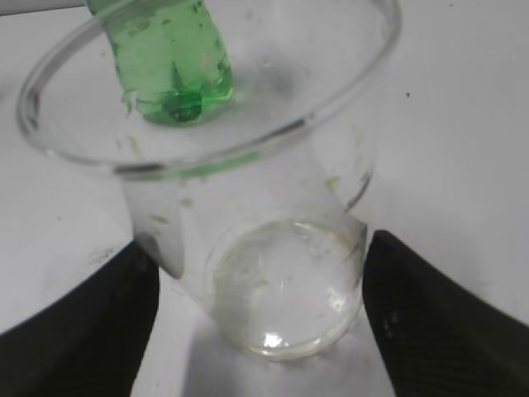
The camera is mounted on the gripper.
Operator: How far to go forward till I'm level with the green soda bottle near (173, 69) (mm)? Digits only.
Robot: 106
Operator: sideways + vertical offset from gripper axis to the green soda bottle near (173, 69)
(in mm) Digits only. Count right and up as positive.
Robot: (-41, 41)
